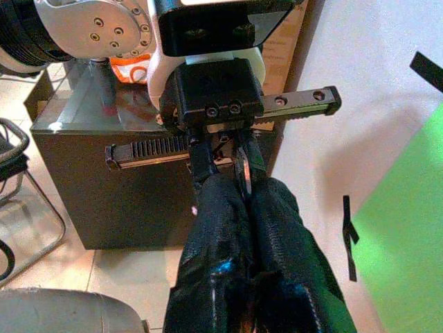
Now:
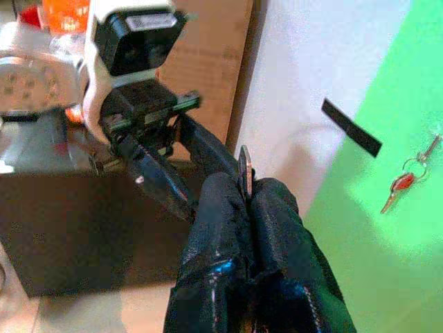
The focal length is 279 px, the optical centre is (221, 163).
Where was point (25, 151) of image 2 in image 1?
[79, 112]
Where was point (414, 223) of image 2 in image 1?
out of view
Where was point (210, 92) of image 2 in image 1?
[265, 50]
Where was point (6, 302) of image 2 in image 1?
[67, 249]
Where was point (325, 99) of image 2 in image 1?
[417, 53]
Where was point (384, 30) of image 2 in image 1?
out of view
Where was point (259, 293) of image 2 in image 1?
on the gripper
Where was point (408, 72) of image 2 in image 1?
out of view
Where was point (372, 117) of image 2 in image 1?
out of view
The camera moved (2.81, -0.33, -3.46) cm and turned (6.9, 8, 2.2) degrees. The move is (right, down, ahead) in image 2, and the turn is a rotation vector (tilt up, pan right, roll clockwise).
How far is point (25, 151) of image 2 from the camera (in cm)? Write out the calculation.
Match in image 1: (79, 112)
Lens distortion: small
With the camera's turn undone = (79, 112) rotated by (-6.9, -8, -2.2) degrees = (27, 150)
Parallax in x = 27 - 25 = 2 px, too small to triangulate
Depth by eye: about 69.0 cm
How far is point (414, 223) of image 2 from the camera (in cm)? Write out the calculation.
Match in image 1: out of view, so can't triangulate
Depth by eye: about 26.8 cm
